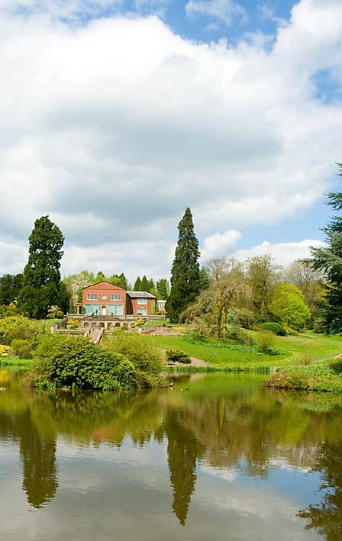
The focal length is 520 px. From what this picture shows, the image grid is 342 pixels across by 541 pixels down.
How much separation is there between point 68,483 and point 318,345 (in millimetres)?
49284

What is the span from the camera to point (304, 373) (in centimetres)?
3188

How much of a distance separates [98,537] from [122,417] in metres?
11.8

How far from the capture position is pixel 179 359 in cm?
4347

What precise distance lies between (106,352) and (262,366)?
744 inches

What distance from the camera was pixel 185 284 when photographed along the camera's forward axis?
65.7 metres

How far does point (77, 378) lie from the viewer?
89.6 ft

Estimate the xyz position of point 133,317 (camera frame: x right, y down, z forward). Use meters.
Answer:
(-4.76, 6.13, 66.29)

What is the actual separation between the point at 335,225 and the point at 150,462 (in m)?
22.6

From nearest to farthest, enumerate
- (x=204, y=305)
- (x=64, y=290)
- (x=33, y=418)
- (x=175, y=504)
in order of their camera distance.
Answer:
(x=175, y=504), (x=33, y=418), (x=204, y=305), (x=64, y=290)

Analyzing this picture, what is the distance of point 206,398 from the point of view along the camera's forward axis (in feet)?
82.3

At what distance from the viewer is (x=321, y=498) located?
30.2 ft

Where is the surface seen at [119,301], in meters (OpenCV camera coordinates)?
(-7.46, 4.63, 74.97)

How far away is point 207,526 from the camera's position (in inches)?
296

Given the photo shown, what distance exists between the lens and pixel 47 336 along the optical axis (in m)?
38.0

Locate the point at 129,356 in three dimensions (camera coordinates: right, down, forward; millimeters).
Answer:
(-2570, 5378, 31662)

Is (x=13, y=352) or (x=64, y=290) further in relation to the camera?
(x=64, y=290)

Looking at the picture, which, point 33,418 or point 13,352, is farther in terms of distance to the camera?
point 13,352

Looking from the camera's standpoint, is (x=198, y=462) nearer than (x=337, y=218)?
Yes

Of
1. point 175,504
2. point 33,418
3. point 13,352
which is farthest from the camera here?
point 13,352

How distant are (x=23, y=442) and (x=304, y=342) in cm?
4628

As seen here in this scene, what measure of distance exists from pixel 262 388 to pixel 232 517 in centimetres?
2391

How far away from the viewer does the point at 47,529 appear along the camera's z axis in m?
7.11
